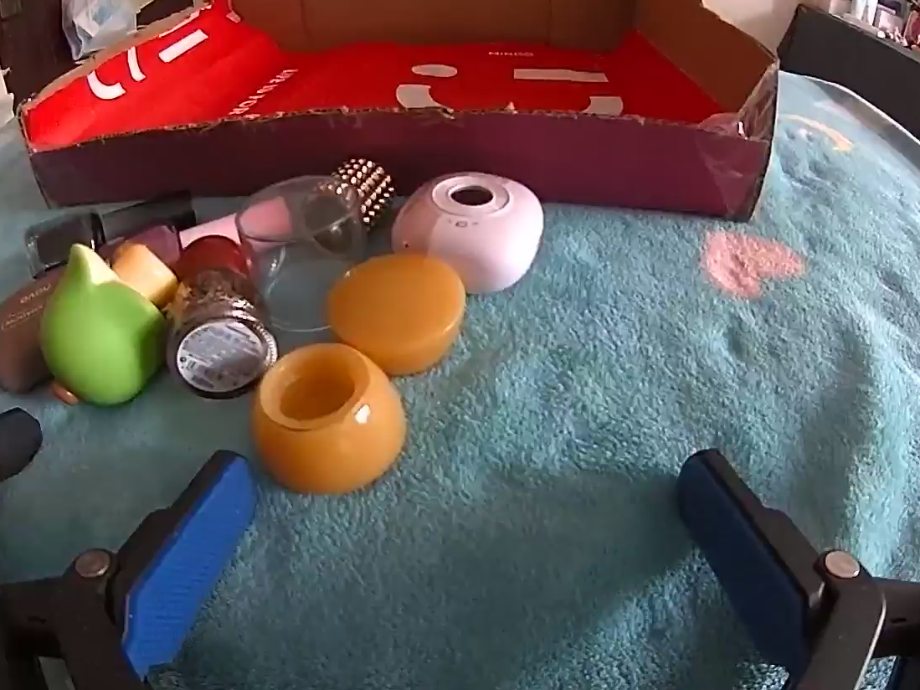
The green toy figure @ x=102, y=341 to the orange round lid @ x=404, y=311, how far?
Approximately 3.3 inches
